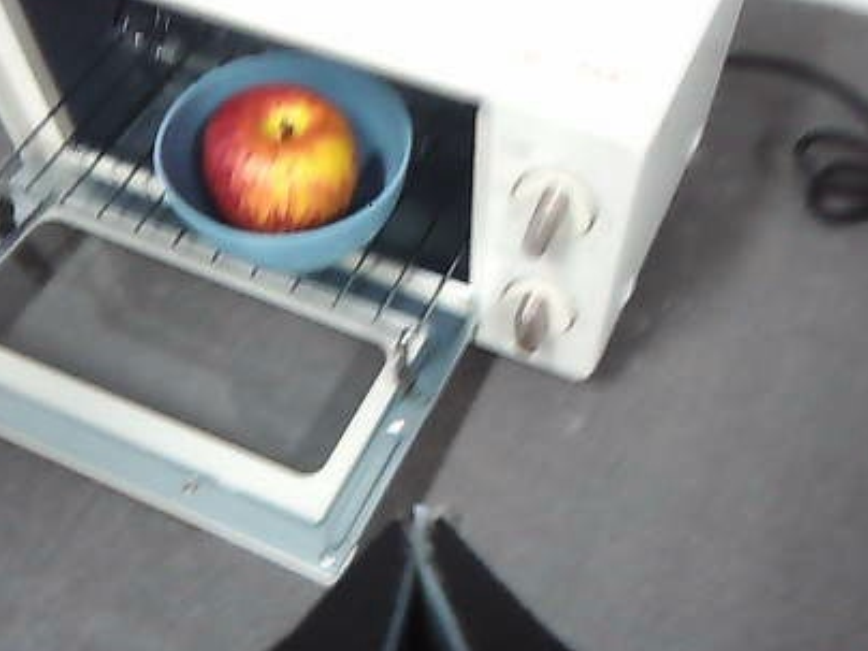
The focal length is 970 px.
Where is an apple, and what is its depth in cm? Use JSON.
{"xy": [280, 160], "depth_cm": 43.5}
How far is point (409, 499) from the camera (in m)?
0.51
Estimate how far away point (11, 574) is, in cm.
48.5
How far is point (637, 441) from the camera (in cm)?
52.7
